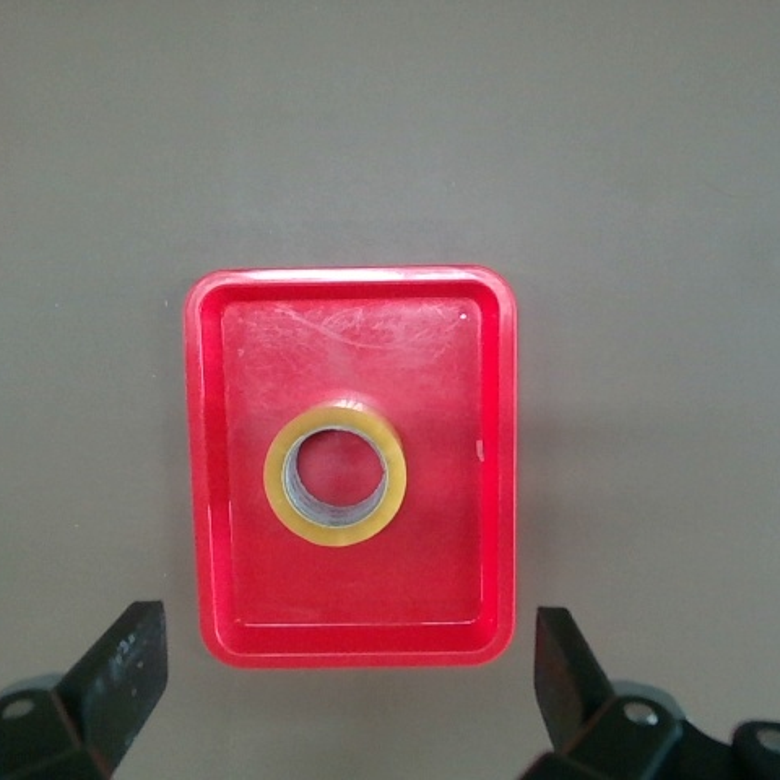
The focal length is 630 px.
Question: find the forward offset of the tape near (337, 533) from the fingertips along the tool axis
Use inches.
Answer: approximately 12.8 in

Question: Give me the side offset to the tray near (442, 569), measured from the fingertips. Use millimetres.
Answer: right 54 mm

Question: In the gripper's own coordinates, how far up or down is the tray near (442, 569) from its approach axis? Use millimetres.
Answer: down 139 mm

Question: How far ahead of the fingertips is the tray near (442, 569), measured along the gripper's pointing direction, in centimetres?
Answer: approximately 37.1 cm

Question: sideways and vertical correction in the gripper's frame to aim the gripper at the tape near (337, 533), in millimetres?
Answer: left 34 mm, then down 90 mm

